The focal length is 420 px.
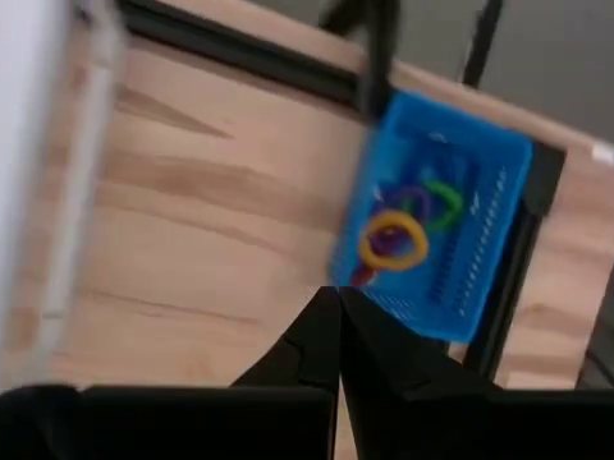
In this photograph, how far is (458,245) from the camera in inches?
13.11

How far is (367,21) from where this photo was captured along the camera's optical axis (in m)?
0.285

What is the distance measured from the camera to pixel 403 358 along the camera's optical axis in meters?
0.067

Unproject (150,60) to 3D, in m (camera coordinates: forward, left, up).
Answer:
(0.275, 0.105, 0.113)

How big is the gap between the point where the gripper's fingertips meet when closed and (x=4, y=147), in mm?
127

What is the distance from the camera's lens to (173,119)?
284 millimetres

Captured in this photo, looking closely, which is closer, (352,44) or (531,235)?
(352,44)

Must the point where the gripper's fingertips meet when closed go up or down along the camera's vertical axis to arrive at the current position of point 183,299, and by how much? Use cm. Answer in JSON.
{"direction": "down", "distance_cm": 3.2}

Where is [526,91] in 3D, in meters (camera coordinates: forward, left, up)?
(1.293, -0.676, 0.428)

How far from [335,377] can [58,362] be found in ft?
0.958

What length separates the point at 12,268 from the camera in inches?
5.78

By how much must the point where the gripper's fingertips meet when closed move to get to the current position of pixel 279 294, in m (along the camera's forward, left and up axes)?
(0.214, 0.030, -0.031)

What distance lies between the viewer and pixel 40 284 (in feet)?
0.899

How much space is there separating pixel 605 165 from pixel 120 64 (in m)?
0.425

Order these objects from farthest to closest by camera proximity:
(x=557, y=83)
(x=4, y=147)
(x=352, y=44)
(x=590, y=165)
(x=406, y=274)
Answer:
1. (x=557, y=83)
2. (x=590, y=165)
3. (x=406, y=274)
4. (x=352, y=44)
5. (x=4, y=147)

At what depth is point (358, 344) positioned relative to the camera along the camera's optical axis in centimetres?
7.8

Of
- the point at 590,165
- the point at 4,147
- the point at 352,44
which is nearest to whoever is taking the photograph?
the point at 4,147

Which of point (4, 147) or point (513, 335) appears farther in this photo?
point (513, 335)

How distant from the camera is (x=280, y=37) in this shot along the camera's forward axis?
29.2 centimetres

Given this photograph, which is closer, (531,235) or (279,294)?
(279,294)

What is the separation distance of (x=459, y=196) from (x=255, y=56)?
0.612 ft

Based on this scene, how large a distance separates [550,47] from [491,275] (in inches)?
51.61

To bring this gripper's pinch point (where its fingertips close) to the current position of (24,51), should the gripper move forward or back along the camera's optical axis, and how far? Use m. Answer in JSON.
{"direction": "forward", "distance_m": 0.030}

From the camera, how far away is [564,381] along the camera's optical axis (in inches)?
16.43

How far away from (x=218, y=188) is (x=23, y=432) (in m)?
0.271

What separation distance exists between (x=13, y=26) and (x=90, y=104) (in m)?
0.139

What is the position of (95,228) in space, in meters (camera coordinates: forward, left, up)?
(0.279, 0.144, 0.001)
